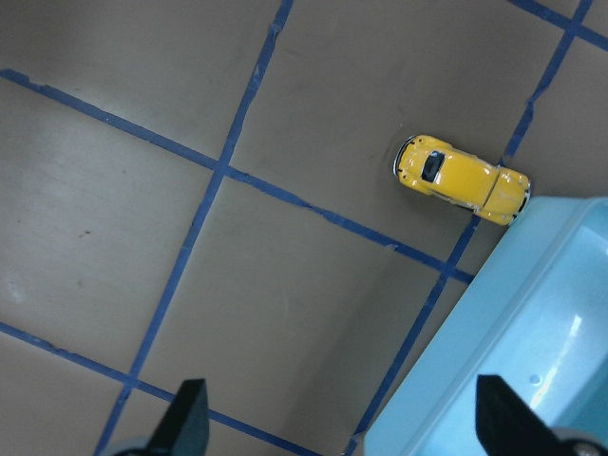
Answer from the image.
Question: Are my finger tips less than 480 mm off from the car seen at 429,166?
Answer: Yes

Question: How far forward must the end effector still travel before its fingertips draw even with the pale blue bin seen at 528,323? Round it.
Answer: 10 in

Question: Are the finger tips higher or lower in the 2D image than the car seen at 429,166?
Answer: Lower

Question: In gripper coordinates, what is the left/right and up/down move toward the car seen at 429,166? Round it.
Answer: Right: 4 in and up: 3 in

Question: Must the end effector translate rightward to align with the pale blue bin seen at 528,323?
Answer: Yes

